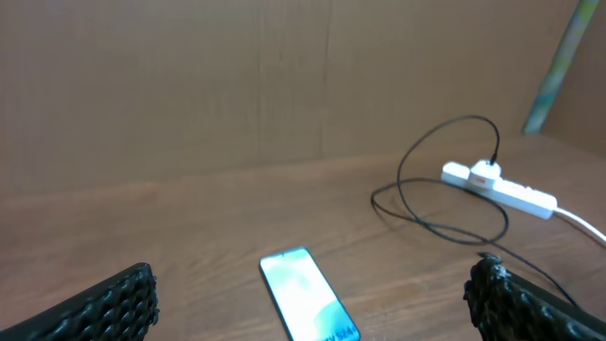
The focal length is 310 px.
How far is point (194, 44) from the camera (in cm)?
55.1
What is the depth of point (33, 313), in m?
0.36
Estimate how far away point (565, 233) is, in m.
0.54
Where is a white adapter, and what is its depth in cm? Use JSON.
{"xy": [480, 179], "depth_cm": 60.4}
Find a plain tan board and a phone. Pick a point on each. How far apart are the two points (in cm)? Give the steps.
Plain tan board: pixel (434, 61), depth ≈ 73.4 cm
Phone: pixel (316, 320), depth ≈ 36.1 cm
Gap in the image plane ≈ 53.1 cm
Depth gap = 73.4 - 36.1 = 37.3 cm
Straight-line distance = sqrt(gap in the image plane^2 + depth gap^2) = sqrt(53.1^2 + 37.3^2) = 64.9 cm
